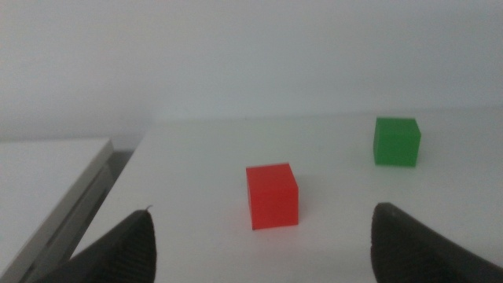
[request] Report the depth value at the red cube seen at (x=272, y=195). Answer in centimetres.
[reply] I'd say 36.4 cm.
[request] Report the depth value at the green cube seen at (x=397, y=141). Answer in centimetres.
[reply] I'd say 45.9 cm.
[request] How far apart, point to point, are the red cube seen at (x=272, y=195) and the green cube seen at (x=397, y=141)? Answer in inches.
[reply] It comes to 7.8 in.
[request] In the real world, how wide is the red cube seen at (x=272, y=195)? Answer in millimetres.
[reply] About 53 mm across.
